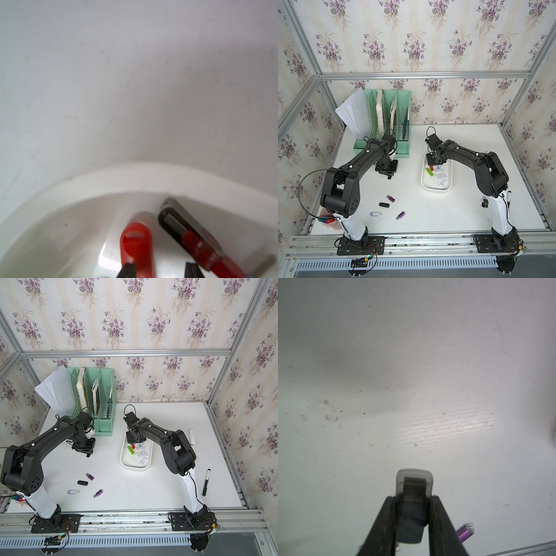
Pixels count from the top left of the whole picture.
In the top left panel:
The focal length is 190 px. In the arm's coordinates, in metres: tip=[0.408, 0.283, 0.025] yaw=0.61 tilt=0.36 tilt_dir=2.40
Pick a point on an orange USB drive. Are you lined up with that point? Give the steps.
Orange USB drive: at (138, 249)
Spot straight below the gripper: (158, 254)
Error right in the picture ~ -0.011 m
Error up in the picture ~ 0.007 m
Picture right, in the arm's axes = (cos(yaw), sin(yaw)) = (cos(0.61), sin(0.61)) = (0.820, 0.573)
Picture up, in the arm's axes = (-sin(yaw), cos(yaw)) = (-0.573, 0.820)
Move = error right * picture right + error up * picture up = -0.011 * (0.820, 0.573) + 0.007 * (-0.573, 0.820) = (-0.013, -0.001) m
New position = tip + move = (0.408, 0.283) + (-0.013, -0.001) = (0.395, 0.282) m
Length of the move = sqrt((-0.013)**2 + (-0.001)**2) = 0.013 m
Lined up (within 0.02 m)? 0.013 < 0.02, so yes
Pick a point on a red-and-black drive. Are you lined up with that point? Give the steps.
Red-and-black drive: at (200, 246)
Spot straight below the gripper: (158, 254)
Error right in the picture ~ 0.021 m
Error up in the picture ~ 0.012 m
Picture right, in the arm's axes = (cos(yaw), sin(yaw)) = (cos(0.61), sin(0.61)) = (0.820, 0.573)
Picture up, in the arm's axes = (-sin(yaw), cos(yaw)) = (-0.573, 0.820)
Move = error right * picture right + error up * picture up = 0.021 * (0.820, 0.573) + 0.012 * (-0.573, 0.820) = (0.010, 0.022) m
New position = tip + move = (0.408, 0.283) + (0.010, 0.022) = (0.418, 0.305) m
Length of the move = sqrt(0.010**2 + 0.022**2) = 0.024 m
Lined up (within 0.02 m)? 0.024 >= 0.02, so no
